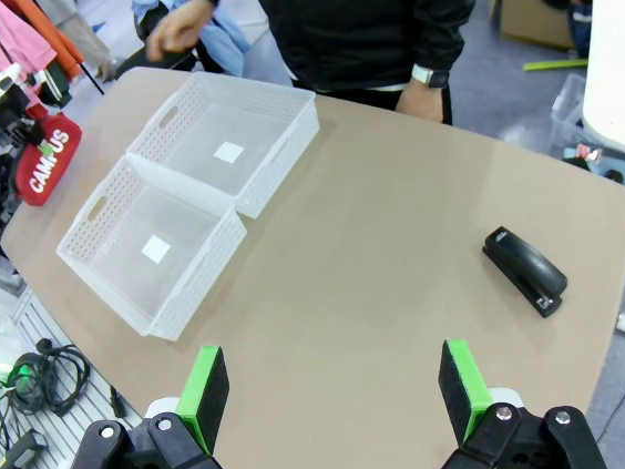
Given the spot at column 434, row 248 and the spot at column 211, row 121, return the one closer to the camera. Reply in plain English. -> From the camera's viewpoint, the closer of the spot at column 434, row 248 and the spot at column 211, row 121 is the spot at column 434, row 248.
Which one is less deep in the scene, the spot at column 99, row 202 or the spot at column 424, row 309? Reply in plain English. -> Between the spot at column 99, row 202 and the spot at column 424, row 309, the one closer to the camera is the spot at column 424, row 309.
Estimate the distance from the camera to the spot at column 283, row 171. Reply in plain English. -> The camera is separated from the spot at column 283, row 171 by 608 millimeters.
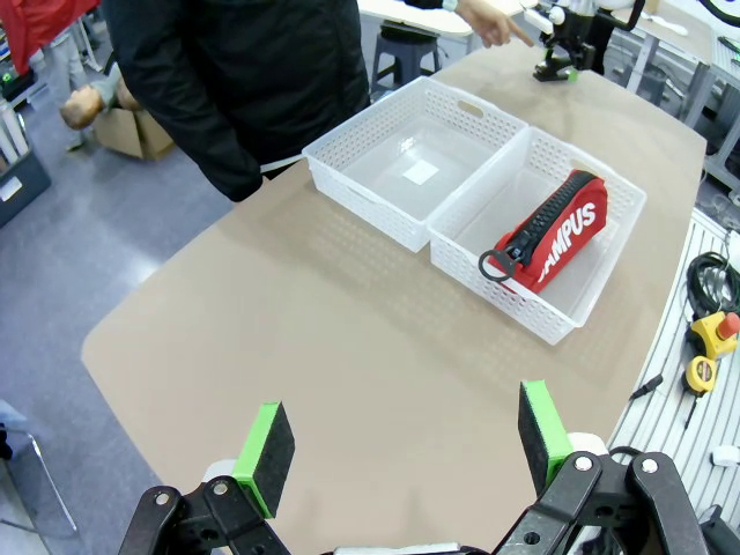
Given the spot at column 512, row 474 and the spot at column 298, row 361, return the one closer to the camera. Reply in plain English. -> From the camera's viewpoint, the closer of the spot at column 512, row 474 and the spot at column 298, row 361 is the spot at column 512, row 474.
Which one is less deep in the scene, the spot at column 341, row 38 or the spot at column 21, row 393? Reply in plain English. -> Between the spot at column 341, row 38 and the spot at column 21, row 393, the one closer to the camera is the spot at column 341, row 38.
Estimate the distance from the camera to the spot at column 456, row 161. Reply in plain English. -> The camera is separated from the spot at column 456, row 161 by 659 millimeters.
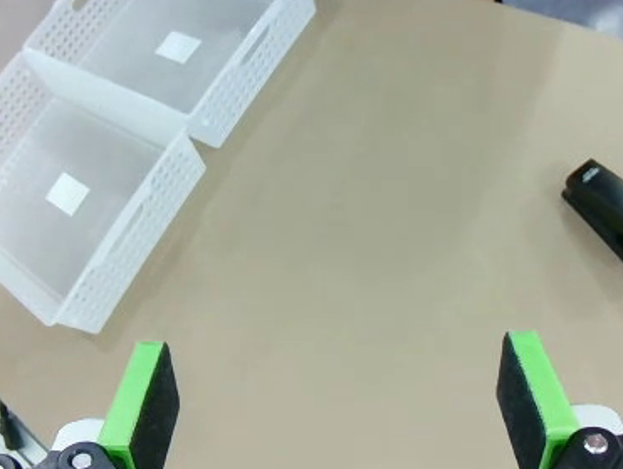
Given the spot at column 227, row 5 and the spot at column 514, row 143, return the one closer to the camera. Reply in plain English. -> From the camera's viewpoint, the closer of the spot at column 227, row 5 and the spot at column 514, row 143 is the spot at column 514, row 143.
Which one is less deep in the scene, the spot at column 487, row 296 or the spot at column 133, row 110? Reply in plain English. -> Between the spot at column 487, row 296 and the spot at column 133, row 110, the one closer to the camera is the spot at column 487, row 296.
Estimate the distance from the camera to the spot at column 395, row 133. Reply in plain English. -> The camera is separated from the spot at column 395, row 133 by 548 millimeters.
